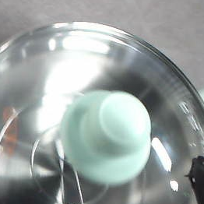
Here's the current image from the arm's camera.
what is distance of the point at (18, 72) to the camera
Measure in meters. 0.20 m
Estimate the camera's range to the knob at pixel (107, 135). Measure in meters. 0.16 m
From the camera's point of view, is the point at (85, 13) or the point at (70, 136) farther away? the point at (85, 13)
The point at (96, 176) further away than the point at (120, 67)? no
